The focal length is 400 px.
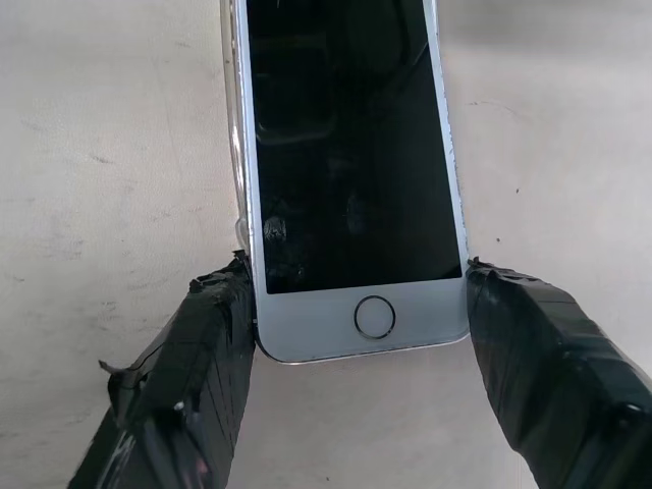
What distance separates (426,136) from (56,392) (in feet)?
0.36

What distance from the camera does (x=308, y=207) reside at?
0.320 feet

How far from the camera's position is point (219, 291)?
8.1cm

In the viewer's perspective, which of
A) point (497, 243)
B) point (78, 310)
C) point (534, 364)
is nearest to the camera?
point (534, 364)

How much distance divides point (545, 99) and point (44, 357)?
15.5cm

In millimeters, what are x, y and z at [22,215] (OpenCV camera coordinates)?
(-69, -7, 92)

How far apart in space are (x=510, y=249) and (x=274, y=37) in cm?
8.9

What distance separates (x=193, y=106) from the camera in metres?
0.10

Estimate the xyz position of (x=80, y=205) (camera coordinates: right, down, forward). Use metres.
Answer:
(-0.057, -0.009, 0.095)

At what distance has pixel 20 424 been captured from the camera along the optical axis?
0.284 ft

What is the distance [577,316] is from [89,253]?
0.10 m

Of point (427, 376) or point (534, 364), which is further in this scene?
point (427, 376)

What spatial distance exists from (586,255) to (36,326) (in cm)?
15.1

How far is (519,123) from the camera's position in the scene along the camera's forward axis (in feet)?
0.41

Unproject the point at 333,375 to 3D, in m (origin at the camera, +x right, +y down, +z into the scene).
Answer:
(0.003, 0.033, 0.102)

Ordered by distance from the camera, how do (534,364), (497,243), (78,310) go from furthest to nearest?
(497,243) → (78,310) → (534,364)

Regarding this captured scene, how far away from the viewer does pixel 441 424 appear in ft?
0.35

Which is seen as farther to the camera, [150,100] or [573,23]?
[573,23]

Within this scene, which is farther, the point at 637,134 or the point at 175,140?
the point at 637,134

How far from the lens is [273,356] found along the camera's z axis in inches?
3.58

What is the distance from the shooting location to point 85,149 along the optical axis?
0.10 metres

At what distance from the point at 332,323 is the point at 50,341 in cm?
6.4

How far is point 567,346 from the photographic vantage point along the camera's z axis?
62mm
